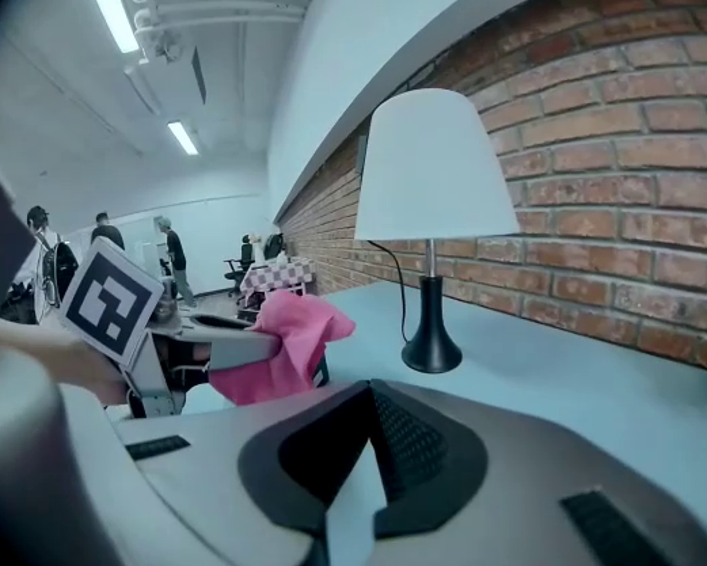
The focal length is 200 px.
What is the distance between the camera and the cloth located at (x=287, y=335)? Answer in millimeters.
Depth: 210 millimeters.
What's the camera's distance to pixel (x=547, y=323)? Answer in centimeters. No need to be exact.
Around 30 centimeters.
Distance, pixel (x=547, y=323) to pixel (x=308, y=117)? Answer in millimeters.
Best guess: 1374 millimeters.
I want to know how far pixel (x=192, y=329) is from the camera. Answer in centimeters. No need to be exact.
Around 15 centimeters.
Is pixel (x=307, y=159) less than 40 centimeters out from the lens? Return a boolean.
false
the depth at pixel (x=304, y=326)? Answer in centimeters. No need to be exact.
That's 21 centimeters.
